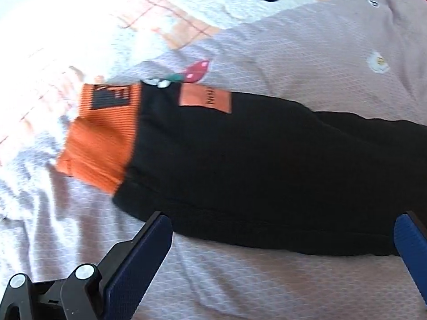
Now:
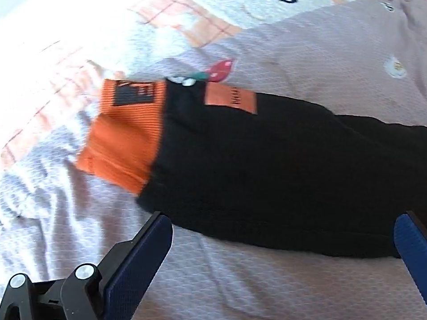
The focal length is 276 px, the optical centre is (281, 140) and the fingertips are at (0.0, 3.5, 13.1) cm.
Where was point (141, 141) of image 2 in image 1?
[116, 143]
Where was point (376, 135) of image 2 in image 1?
[356, 130]
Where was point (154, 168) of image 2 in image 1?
[129, 169]
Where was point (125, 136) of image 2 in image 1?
[101, 139]
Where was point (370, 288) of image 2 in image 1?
[347, 286]
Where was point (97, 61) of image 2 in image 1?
[78, 67]
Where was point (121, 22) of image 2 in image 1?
[103, 27]
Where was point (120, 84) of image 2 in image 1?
[98, 88]
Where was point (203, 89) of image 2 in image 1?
[178, 91]
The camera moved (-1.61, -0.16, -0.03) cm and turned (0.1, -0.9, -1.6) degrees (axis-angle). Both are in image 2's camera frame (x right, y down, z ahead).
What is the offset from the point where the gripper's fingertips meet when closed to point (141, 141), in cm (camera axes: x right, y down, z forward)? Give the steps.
Same point in image 1: (116, 143)
Lens distortion: too large to triangulate
Depth by eye ≈ 15.9 cm
Right of the camera ≈ -8.9 cm
Down from the camera ≈ 0.1 cm
Offset = (right, down, depth) − fingertips = (-8.9, 0.1, 15.9) − (0.0, 3.5, 13.1) = (-8.9, -3.4, 2.8) cm
Between the fingers? no
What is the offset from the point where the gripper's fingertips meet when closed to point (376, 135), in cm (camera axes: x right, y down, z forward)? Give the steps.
Same point in image 1: (356, 130)
Lens distortion: too large to triangulate
Depth by eye ≈ 24.5 cm
Right of the camera ≈ 8.8 cm
Down from the camera ≈ -0.5 cm
Offset = (right, down, depth) − fingertips = (8.8, -0.5, 24.5) − (0.0, 3.5, 13.1) = (8.8, -4.0, 11.4) cm
Between the fingers? no
